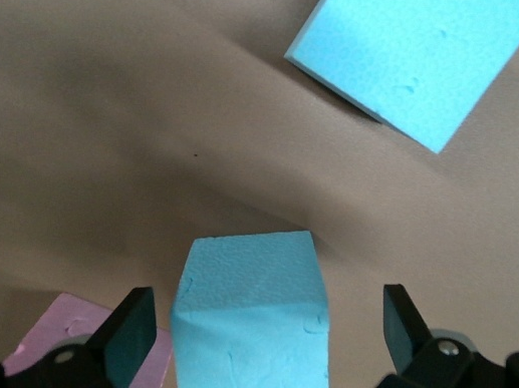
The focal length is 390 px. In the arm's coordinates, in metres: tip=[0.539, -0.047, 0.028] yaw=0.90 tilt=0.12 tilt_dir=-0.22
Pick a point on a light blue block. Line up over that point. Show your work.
Light blue block: at (253, 307)
Where the gripper would land: (269, 290)
Offset right in the picture ≈ -0.005 m
Offset up in the picture ≈ 0.008 m (measured parallel to the ground, though from here the point appears below the landing spot)
Picture right, in the arm's axes = (cos(yaw), sin(yaw)) = (cos(0.90), sin(0.90)) = (0.622, 0.783)
Picture up, in the arm's axes = (-sin(yaw), cos(yaw)) = (-0.783, 0.622)
Move = offset right · picture right + offset up · picture up = -0.005 · (0.622, 0.783) + 0.008 · (-0.783, 0.622) = (-0.009, 0.001) m
Goal = tip + move = (0.539, -0.047) + (-0.009, 0.001) = (0.530, -0.046) m
Length of the move = √((-0.009)² + 0.001²) = 0.009 m
Lined up before moving (within 0.02 m)? 0.009 < 0.02, so yes
